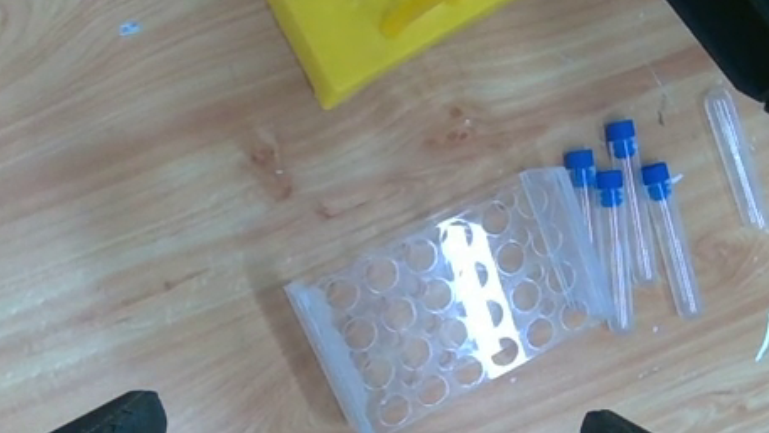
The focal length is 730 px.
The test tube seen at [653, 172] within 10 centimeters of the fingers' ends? No
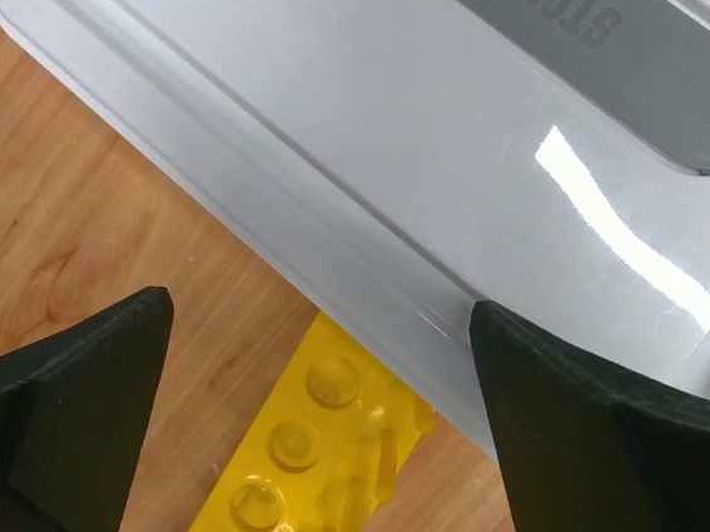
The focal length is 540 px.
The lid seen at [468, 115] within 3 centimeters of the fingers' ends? No
